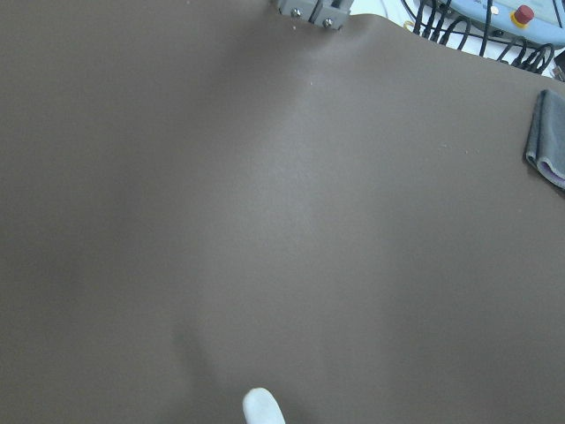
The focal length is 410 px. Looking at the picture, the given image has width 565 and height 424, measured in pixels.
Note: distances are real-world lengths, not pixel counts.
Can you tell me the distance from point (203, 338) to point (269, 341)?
0.045 meters

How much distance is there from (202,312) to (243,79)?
19.9 cm

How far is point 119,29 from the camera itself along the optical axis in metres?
0.331

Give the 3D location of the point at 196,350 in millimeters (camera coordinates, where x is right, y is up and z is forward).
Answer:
(-56, -88, 265)

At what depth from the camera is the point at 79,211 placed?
271 mm

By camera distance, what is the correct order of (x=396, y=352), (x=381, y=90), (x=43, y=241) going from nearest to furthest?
(x=43, y=241) → (x=396, y=352) → (x=381, y=90)

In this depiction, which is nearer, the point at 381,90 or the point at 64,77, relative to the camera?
the point at 64,77

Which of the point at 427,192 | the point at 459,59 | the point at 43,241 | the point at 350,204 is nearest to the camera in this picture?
the point at 43,241

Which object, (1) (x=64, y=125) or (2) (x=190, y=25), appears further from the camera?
(2) (x=190, y=25)

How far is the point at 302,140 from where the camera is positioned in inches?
13.88

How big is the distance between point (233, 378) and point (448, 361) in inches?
6.79

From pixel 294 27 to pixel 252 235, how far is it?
0.215m

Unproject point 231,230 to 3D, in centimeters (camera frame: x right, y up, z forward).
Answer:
(-3.8, -1.2, 30.2)

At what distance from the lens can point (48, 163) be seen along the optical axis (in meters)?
0.276

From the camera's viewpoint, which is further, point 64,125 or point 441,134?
point 441,134

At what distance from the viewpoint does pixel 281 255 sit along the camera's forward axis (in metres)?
0.308

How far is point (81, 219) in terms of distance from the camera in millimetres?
270

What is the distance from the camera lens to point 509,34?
0.640 m

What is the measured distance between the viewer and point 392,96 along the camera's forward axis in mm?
408

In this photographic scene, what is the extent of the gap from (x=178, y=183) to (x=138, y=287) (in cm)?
8.0

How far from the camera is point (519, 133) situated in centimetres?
45.4

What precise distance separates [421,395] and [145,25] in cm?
36.6

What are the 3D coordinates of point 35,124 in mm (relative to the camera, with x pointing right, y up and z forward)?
(-170, 62, 282)
